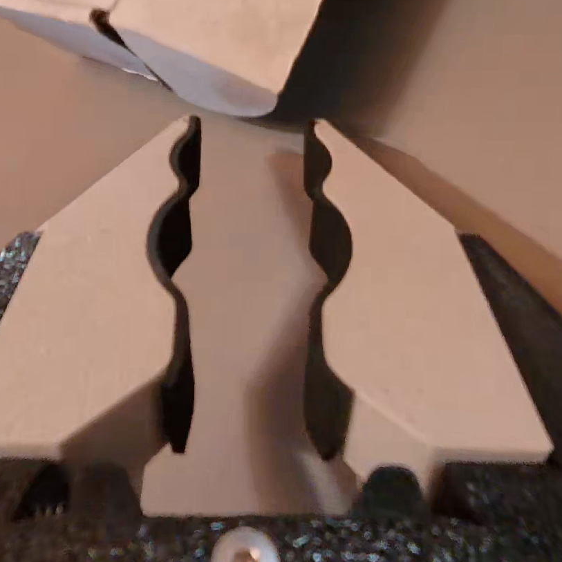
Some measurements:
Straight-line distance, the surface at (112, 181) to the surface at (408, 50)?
Roughly 0.089 meters.
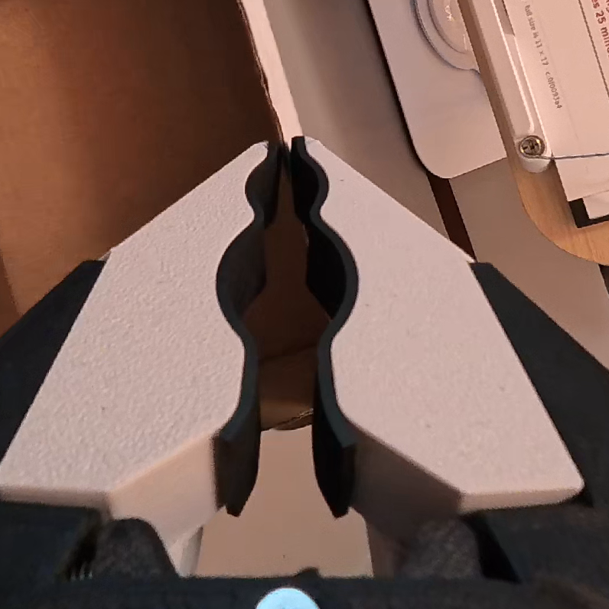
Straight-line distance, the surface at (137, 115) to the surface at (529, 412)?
Roughly 0.149 meters.
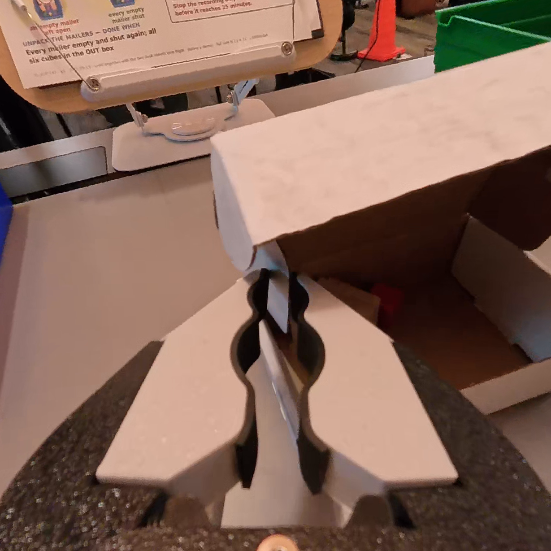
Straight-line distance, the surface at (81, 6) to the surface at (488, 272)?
Roughly 0.408 meters.
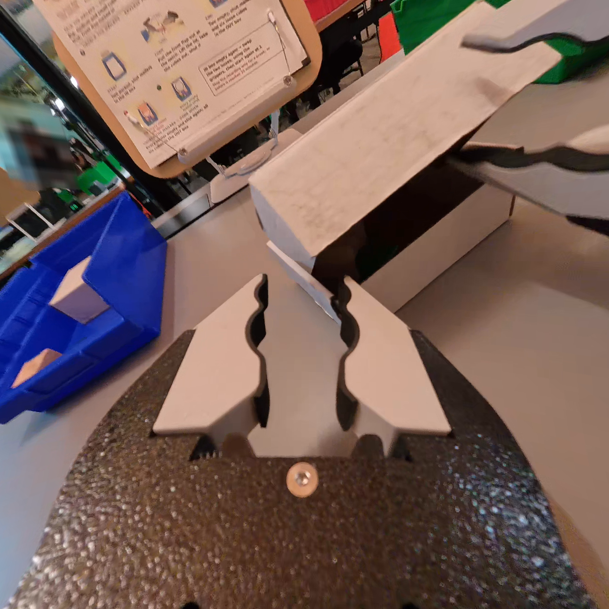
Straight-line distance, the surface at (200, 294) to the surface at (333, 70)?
Roughly 2.308 meters.
